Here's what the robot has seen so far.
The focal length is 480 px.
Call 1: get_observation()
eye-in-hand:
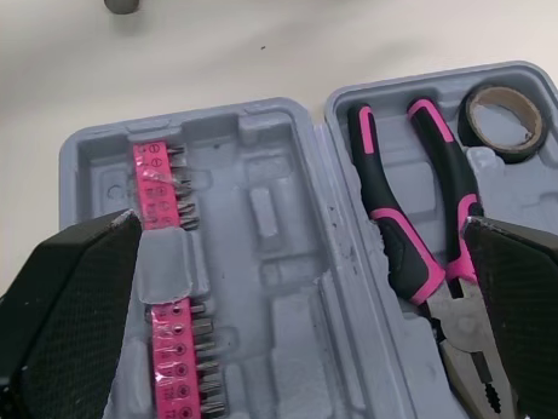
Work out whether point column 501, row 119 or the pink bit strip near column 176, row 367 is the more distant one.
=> point column 501, row 119
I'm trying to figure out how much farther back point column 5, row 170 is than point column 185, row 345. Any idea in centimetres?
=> 5.0 centimeters
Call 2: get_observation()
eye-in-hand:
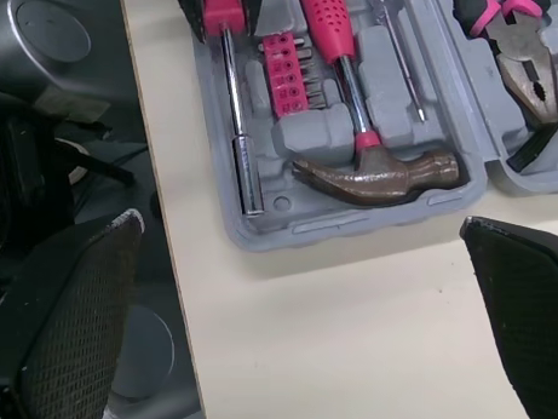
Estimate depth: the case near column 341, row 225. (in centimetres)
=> 20.2 centimeters
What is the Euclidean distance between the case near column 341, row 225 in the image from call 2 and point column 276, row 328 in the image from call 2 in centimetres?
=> 5.5 centimeters
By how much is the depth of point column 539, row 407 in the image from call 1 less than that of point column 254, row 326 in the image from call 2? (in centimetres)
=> 13.7 centimeters
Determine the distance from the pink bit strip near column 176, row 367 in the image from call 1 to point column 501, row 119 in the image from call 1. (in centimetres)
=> 19.1 centimeters
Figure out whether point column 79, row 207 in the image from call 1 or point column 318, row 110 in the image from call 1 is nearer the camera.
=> point column 79, row 207 in the image from call 1
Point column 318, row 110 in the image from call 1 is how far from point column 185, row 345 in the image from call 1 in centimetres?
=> 13.5 centimeters
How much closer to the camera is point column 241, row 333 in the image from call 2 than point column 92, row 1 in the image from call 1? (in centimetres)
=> 6.7 centimeters
